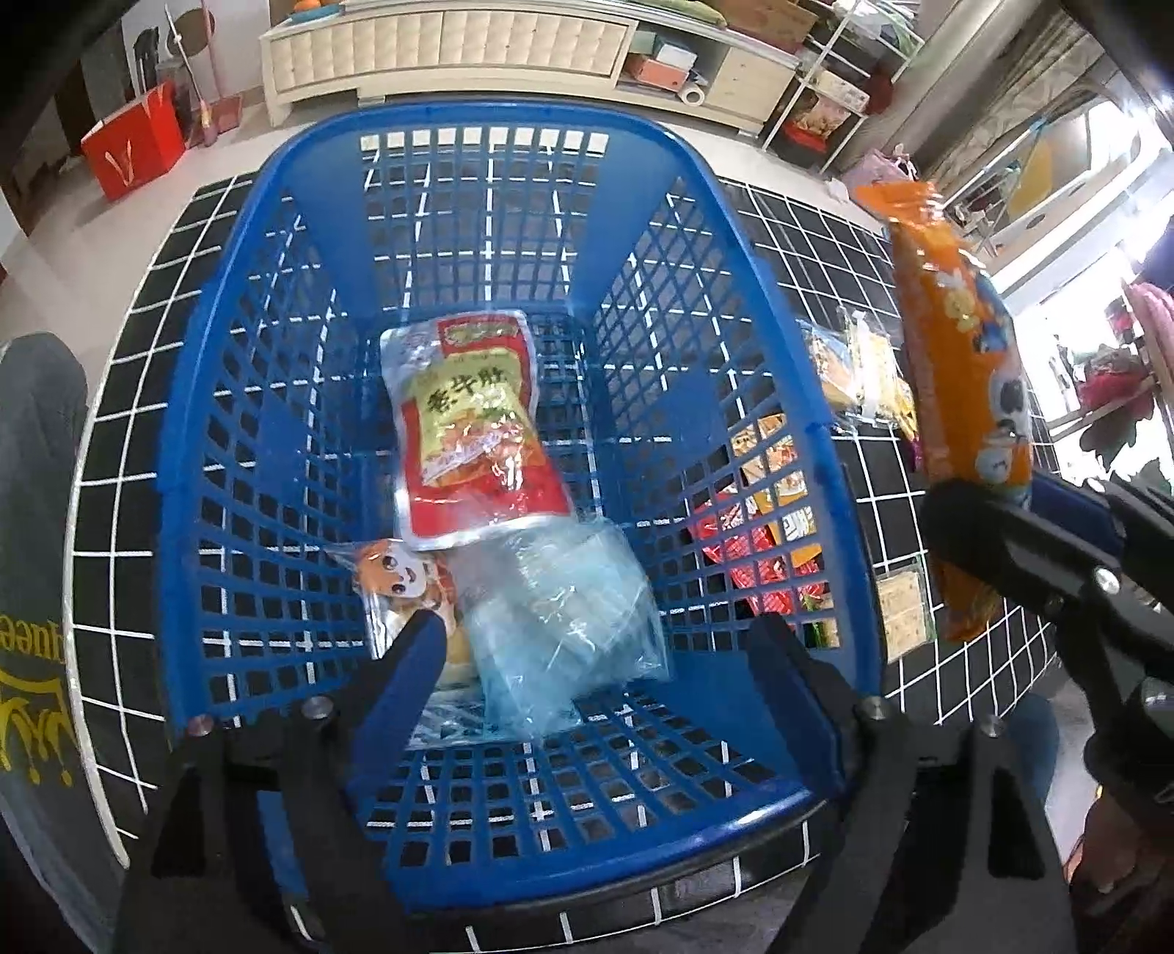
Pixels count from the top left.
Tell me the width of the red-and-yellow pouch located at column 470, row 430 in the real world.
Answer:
around 67 mm
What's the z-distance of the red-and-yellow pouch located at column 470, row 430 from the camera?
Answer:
around 194 mm
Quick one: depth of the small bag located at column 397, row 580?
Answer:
around 151 mm
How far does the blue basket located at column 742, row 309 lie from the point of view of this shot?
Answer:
around 137 mm
